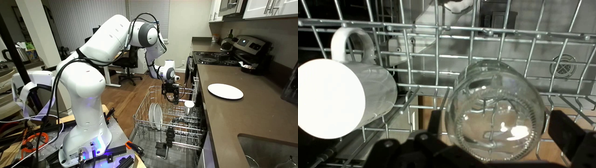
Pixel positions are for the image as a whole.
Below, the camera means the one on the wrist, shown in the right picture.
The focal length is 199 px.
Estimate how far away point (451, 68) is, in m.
0.296
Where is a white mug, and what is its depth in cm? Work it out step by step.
Location: (325, 98)
Edge pixels: (320, 59), (360, 127)
Size in pixels = √((360 − 320)² + (127 − 59)²) = 79 px
Actual size ≈ 7.8 cm
Distance = focal length × actual size ÷ size in pixels = 199 × 7.8 ÷ 79 = 19.6 cm
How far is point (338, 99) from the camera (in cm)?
20.1
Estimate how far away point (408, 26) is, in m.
0.253
